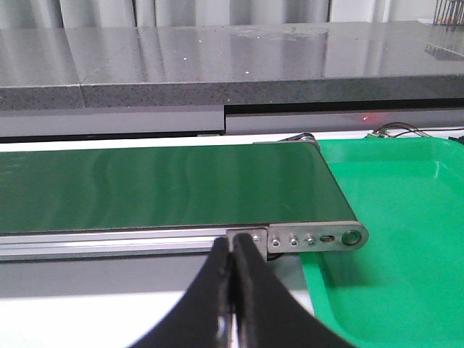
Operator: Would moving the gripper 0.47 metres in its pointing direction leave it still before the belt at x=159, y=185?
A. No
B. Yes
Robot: A.
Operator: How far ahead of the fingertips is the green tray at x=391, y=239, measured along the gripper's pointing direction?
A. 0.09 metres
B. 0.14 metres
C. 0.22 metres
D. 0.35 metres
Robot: C.
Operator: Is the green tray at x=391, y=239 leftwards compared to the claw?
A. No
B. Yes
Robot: A.
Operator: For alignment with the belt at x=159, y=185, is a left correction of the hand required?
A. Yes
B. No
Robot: A.
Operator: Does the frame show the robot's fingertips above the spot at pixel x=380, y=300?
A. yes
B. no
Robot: A.
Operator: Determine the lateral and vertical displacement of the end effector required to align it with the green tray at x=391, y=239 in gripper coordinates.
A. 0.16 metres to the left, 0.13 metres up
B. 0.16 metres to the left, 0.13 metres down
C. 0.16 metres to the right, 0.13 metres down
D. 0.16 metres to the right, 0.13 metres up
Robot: C.
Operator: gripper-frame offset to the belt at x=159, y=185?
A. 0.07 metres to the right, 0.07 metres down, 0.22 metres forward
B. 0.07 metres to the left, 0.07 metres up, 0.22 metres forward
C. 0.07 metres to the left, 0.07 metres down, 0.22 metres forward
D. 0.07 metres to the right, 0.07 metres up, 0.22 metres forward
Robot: C.
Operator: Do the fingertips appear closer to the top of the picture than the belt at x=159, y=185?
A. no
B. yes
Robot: A.
